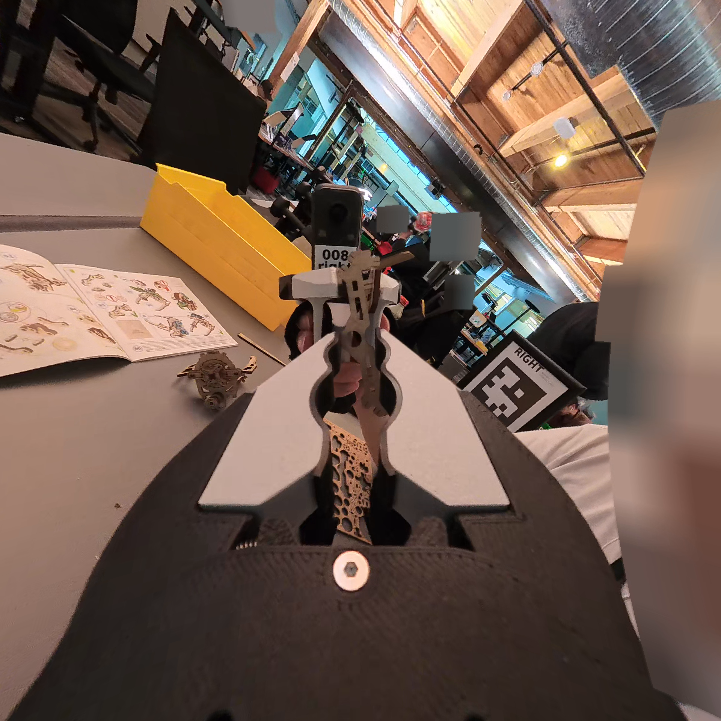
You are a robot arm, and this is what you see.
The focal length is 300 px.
distance from camera to the spot at pixel x=439, y=68 in meters? Answer: ~4.69 m
The spot at pixel x=158, y=92 — depth in meters? Answer: ~0.76 m
Find the depth of the spot at pixel x=424, y=99. I need it in meters. Answer: ~4.76 m
how far between the spot at pixel x=414, y=99 and the spot at pixel x=623, y=26
I need it in meters. Answer: ~3.98 m
Given the spot at pixel x=414, y=99 and the spot at pixel x=623, y=26, return the one farther from the camera. Answer: the spot at pixel x=414, y=99
Please report the distance between the lens and the spot at pixel x=50, y=649. I need it in meters. Answer: ~0.16 m
